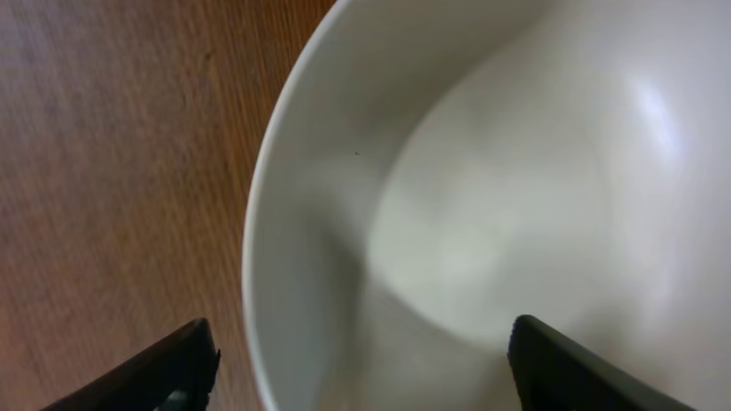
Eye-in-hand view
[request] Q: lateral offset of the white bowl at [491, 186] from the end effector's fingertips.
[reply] Something like 5.2 cm right.
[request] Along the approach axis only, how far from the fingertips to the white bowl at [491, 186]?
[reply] About 7.0 cm along the axis.
